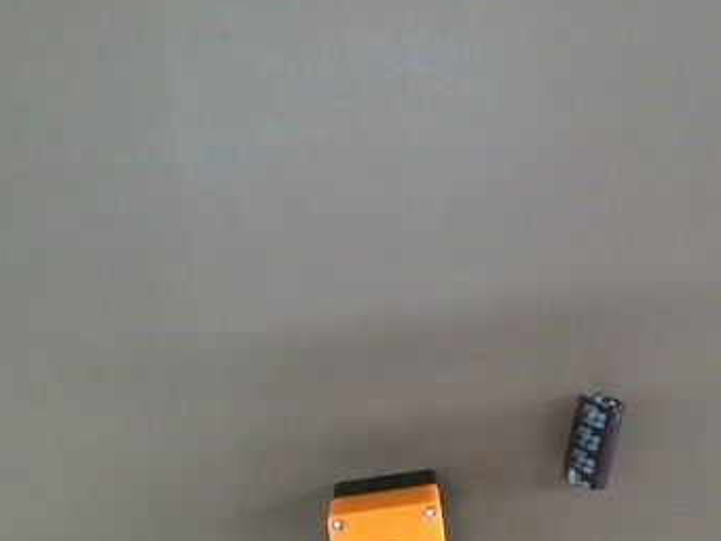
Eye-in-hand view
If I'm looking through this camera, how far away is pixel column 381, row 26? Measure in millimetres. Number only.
539
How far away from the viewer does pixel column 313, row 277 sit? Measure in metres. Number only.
0.56
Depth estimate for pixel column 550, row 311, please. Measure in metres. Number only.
0.55
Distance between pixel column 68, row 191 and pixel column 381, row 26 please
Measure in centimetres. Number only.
23
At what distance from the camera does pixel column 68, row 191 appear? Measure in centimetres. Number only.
56
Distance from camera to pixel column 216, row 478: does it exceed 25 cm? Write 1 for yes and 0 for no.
1
